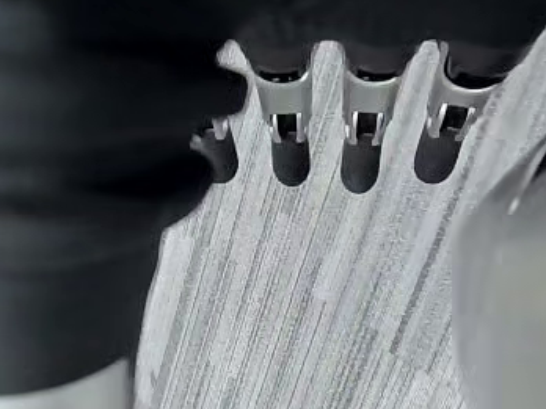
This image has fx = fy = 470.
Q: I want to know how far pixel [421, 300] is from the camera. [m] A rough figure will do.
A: 0.59 m
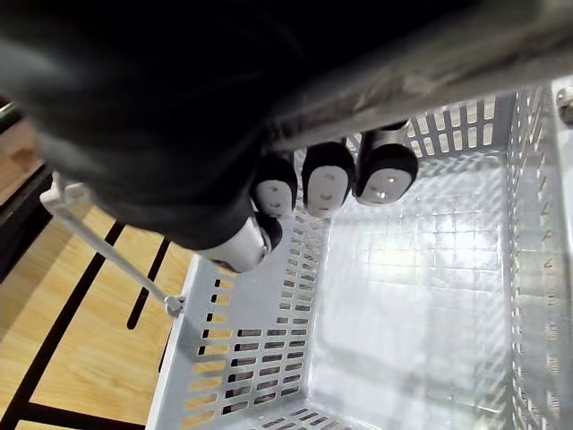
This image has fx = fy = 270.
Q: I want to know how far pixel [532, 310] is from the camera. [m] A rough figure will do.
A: 0.14 m
